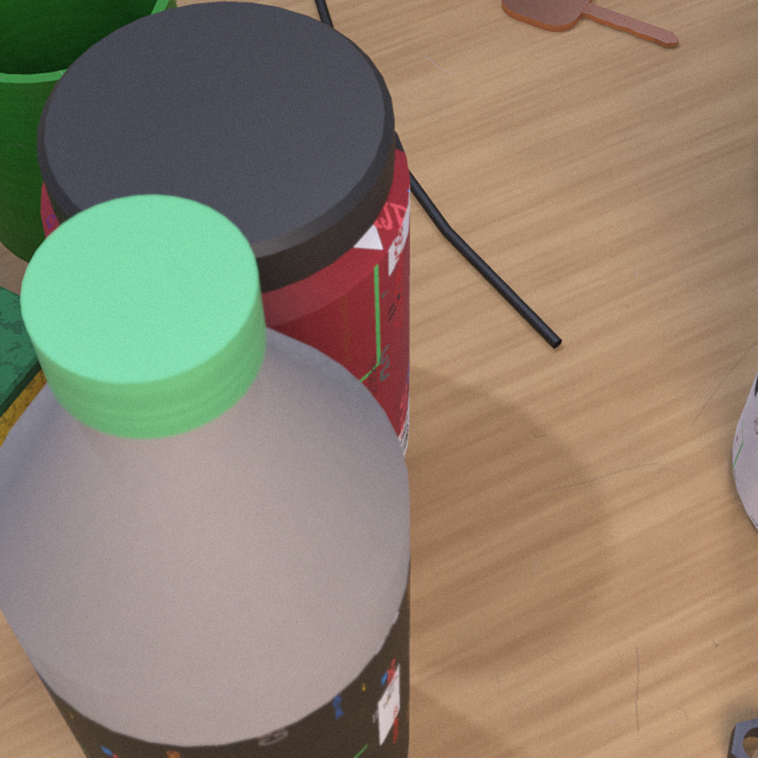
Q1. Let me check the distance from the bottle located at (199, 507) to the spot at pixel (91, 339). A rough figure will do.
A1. 31 mm

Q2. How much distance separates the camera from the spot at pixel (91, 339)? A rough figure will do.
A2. 171 mm

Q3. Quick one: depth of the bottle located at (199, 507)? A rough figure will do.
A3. 189 mm

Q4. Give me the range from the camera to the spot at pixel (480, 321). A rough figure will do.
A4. 399 mm

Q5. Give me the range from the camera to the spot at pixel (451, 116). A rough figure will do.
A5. 445 mm

